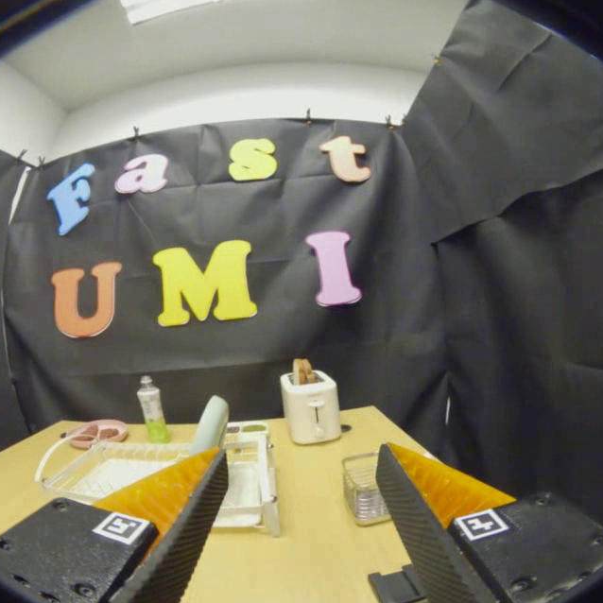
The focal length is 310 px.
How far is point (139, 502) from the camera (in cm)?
8.0
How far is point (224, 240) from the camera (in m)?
1.014
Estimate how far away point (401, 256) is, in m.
1.081
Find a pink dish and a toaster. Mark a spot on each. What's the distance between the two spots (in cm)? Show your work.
Pink dish: pixel (98, 432), depth: about 71.4 cm
Toaster: pixel (311, 406), depth: about 67.5 cm
Gap in the image plane: about 65.4 cm
Depth gap = 71.4 - 67.5 = 3.9 cm
Straight-line distance = sqrt(gap in the image plane^2 + depth gap^2) = sqrt(65.4^2 + 3.9^2) = 65.5 cm
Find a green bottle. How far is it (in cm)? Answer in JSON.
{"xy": [153, 411], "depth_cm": 70.6}
